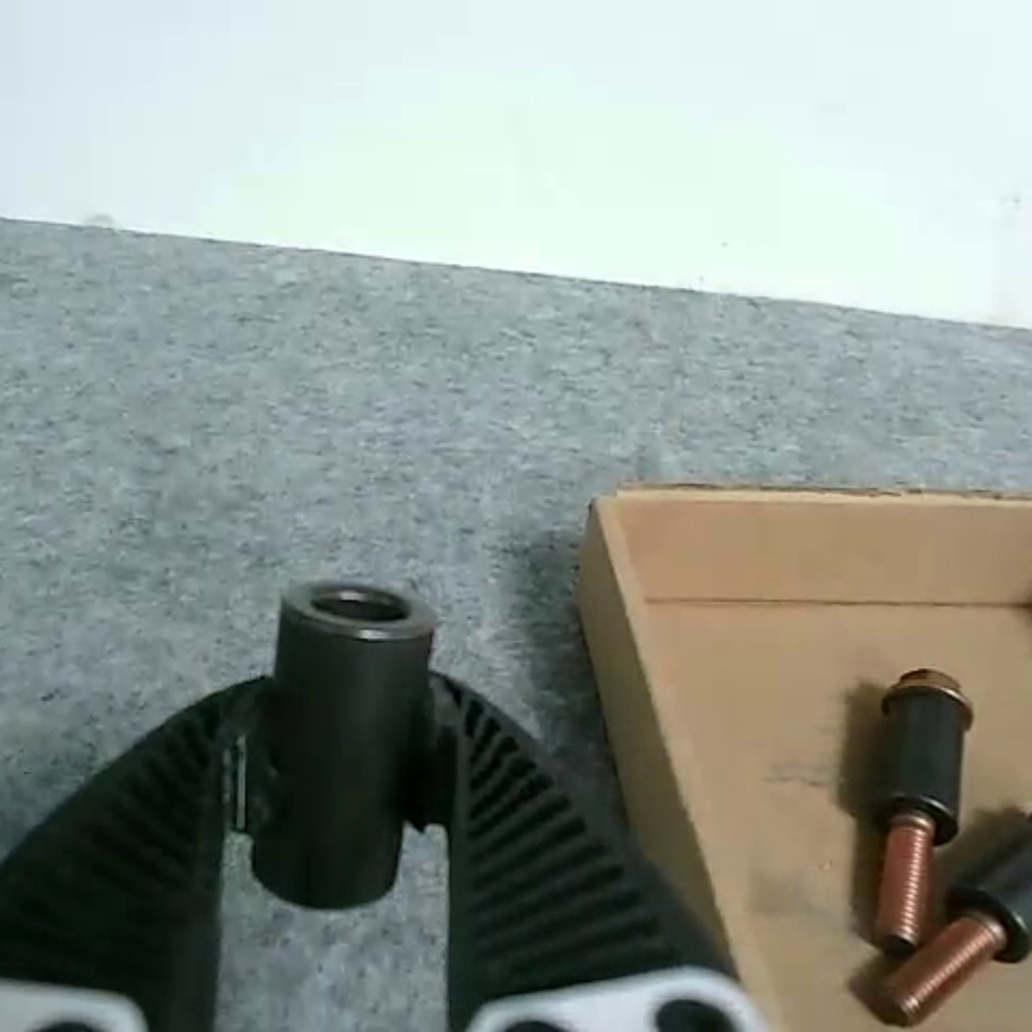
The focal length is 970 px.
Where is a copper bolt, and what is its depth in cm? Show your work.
Location: (906, 880)
Opposite edges: (896, 954), (915, 811)
Size in pixels = √((915 − 896)² + (954 − 811)²) = 144 px
Actual size ≈ 3.3 cm
Distance from the camera = focal length × actual size / size in pixels = 970 × 3.3 / 144 = 22.2 cm
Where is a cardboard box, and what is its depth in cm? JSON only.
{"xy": [751, 618], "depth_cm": 27.8}
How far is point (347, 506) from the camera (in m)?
0.310
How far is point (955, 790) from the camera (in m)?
0.222
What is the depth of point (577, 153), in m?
0.409
